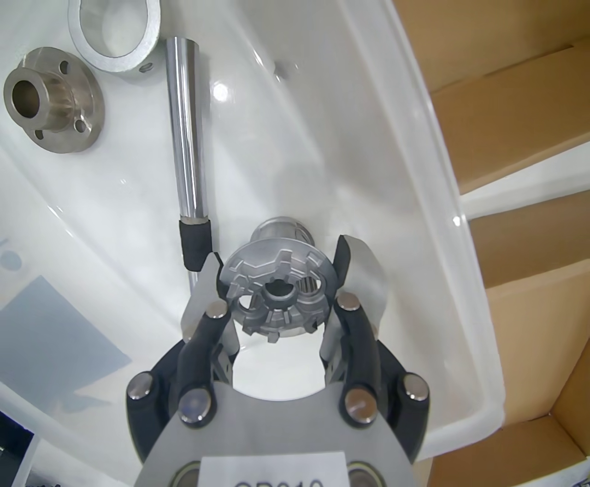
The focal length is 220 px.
1. Judging by depth only, is the surface at x=470, y=206 nearer to the viewer than the cast hub @ x=276, y=286? Yes or no?
no
2. From the camera, how far is the chrome rod @ x=186, y=137?
~0.123 metres
3. Depth reading at the surface at x=246, y=320?
~0.106 metres
